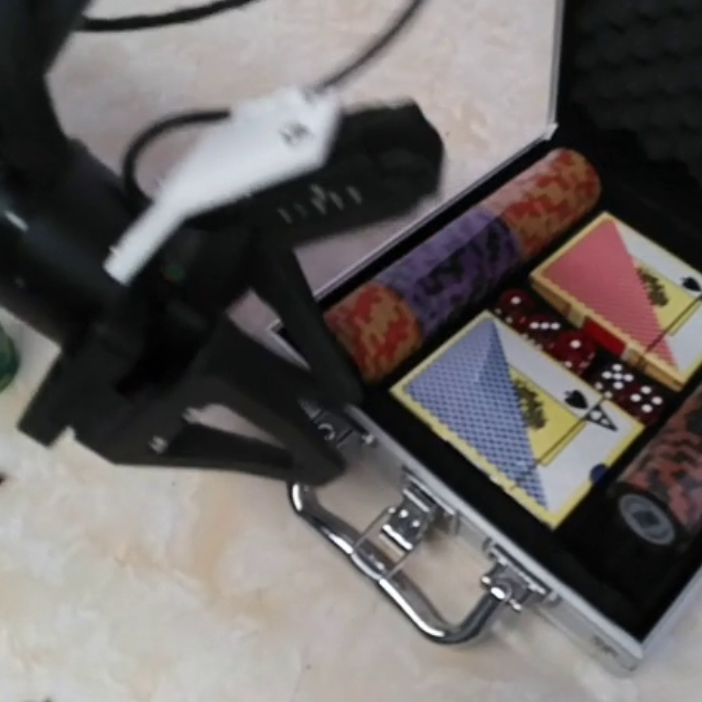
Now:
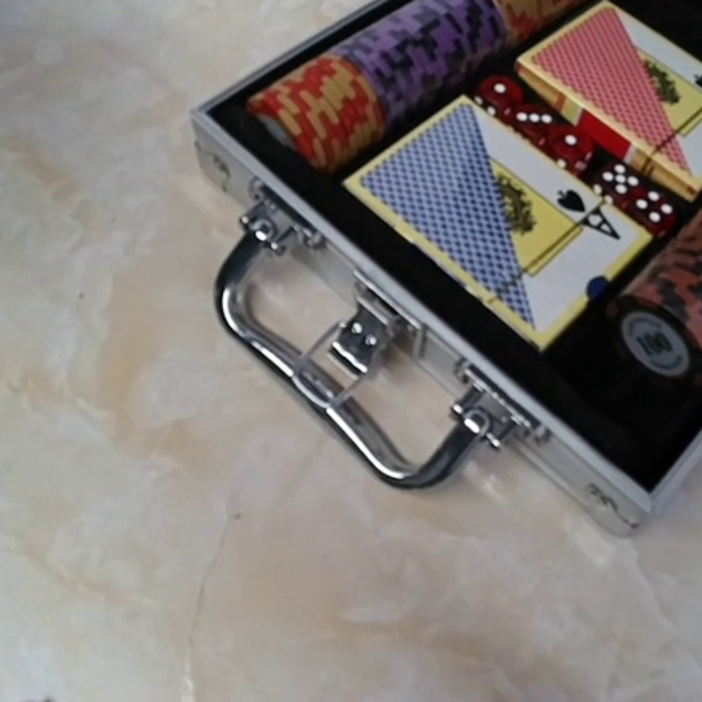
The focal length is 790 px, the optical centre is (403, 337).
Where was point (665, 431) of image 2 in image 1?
[655, 592]
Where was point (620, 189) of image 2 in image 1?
[617, 386]
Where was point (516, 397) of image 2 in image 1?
[532, 569]
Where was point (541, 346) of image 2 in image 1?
[553, 525]
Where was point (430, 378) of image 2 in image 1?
[463, 552]
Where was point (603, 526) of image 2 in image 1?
[607, 669]
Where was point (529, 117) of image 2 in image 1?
[540, 325]
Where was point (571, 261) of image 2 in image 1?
[576, 451]
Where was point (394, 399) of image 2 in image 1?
[435, 569]
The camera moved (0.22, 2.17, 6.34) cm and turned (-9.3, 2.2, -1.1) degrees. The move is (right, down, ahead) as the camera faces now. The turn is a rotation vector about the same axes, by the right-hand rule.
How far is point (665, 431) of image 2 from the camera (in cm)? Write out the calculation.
In image 1: (655, 592)
Lens distortion: too large to triangulate
Depth ≈ 23.5 cm
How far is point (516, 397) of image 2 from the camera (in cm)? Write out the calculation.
In image 1: (532, 569)
Lens distortion: too large to triangulate
Depth ≈ 22.9 cm
